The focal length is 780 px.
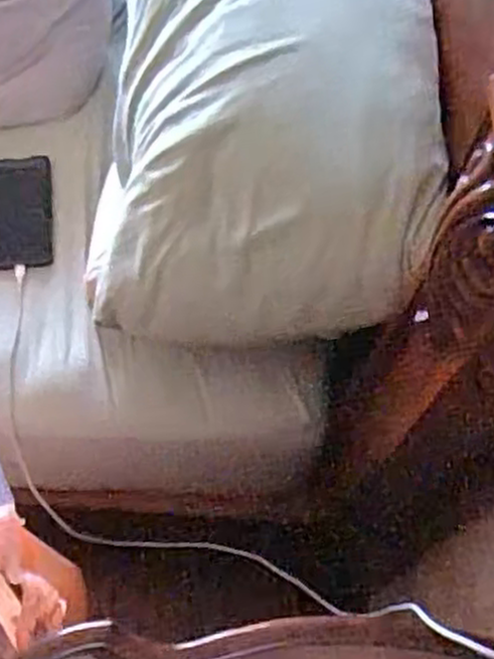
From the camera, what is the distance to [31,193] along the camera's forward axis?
945mm

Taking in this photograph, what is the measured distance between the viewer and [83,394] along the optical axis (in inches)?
31.44

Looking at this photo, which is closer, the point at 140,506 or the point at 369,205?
the point at 369,205

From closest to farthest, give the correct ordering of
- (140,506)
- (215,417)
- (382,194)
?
(382,194) < (215,417) < (140,506)

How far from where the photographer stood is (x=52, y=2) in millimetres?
926

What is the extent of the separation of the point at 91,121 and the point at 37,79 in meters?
0.085

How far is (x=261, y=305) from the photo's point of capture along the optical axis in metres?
0.700

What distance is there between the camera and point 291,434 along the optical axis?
80.8 cm

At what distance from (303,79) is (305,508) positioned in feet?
1.528

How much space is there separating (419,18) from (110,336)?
16.13 inches

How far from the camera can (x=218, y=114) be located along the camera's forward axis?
27.68 inches

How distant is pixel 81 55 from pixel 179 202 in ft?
1.263

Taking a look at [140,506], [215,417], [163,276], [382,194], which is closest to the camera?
[382,194]

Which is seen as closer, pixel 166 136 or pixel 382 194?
pixel 382 194

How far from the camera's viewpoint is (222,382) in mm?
791

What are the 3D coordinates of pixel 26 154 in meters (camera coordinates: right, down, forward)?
(-0.283, -0.224, 0.976)

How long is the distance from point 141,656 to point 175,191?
0.389 meters

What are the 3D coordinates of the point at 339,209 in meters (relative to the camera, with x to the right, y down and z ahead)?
(0.077, -0.101, 0.660)

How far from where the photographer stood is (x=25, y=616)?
0.596 metres

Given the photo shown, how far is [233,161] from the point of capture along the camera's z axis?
2.230ft

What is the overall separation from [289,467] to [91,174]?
1.501ft

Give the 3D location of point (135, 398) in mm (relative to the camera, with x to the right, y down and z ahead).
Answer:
(-117, 72, 799)

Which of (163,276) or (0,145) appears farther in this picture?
(0,145)
